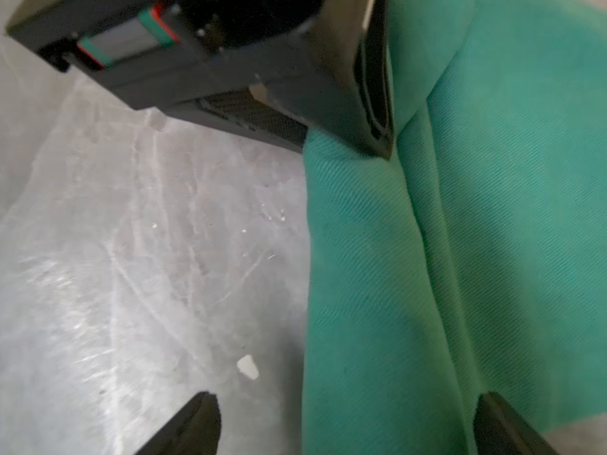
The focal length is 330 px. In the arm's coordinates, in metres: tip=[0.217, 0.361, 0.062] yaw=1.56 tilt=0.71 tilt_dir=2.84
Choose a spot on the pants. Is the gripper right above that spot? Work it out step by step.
Pants: at (575, 231)
Spot straight below the gripper: (333, 400)
Offset right in the picture ≈ 0.128 m
Offset up in the picture ≈ 0.061 m
Picture right, in the arm's axes = (cos(yaw), sin(yaw)) = (cos(1.56), sin(1.56)) = (0.011, 1.000)
Picture up, in the arm's axes = (-sin(yaw), cos(yaw)) = (-1.000, 0.011)
Move = offset right × picture right + offset up × picture up = 0.128 × (0.011, 1.000) + 0.061 × (-1.000, 0.011) = (-0.060, 0.129) m
Target = tip + move = (0.217, 0.361) + (-0.060, 0.129) = (0.157, 0.490) m
Distance to move = √((-0.060)² + 0.129²) = 0.142 m
Lined up (within 0.02 m)? 0.142 ≥ 0.02, so no
